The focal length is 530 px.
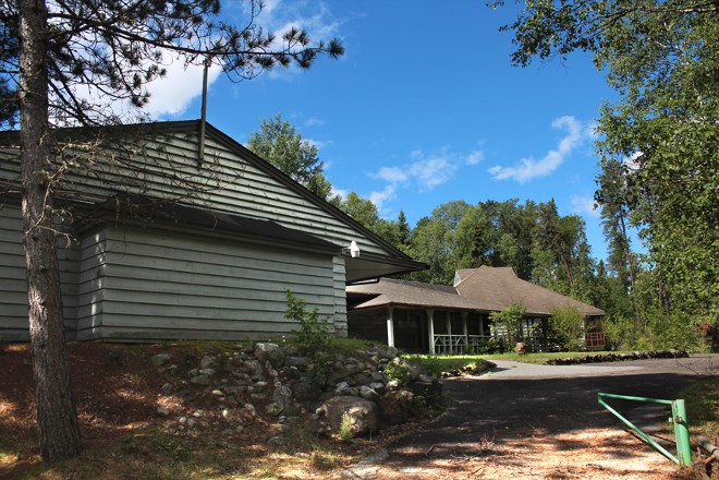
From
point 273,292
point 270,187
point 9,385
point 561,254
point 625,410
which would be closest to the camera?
point 9,385

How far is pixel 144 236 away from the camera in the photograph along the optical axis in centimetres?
929

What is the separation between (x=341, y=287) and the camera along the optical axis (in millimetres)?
12711

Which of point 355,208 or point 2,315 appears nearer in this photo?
point 2,315

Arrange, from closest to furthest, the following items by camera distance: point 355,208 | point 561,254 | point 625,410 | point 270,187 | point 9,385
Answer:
point 9,385 < point 625,410 < point 270,187 < point 355,208 < point 561,254

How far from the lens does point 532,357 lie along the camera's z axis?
2209cm

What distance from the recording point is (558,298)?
35.2 m

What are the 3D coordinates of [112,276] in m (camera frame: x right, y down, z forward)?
(-4.13, 0.61, 8.82)

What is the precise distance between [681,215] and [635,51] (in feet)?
22.4

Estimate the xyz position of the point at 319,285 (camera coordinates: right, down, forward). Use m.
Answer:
(-0.90, 1.03, 11.98)

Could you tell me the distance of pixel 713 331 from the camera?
22062 millimetres

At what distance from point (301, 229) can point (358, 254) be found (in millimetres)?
1595

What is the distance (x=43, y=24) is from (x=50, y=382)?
428 centimetres

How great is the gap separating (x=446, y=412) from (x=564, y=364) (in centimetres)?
1235

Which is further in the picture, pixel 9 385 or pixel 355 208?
pixel 355 208

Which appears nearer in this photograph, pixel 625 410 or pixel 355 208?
pixel 625 410

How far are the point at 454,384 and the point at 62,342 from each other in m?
8.76

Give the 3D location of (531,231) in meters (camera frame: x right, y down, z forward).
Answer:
(23.77, -1.13, 73.06)

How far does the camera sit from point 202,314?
982 cm

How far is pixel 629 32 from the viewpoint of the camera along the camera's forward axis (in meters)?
11.1

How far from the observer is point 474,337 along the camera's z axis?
29906 mm

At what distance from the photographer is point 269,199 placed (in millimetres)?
12844

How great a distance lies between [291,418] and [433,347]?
1851 centimetres
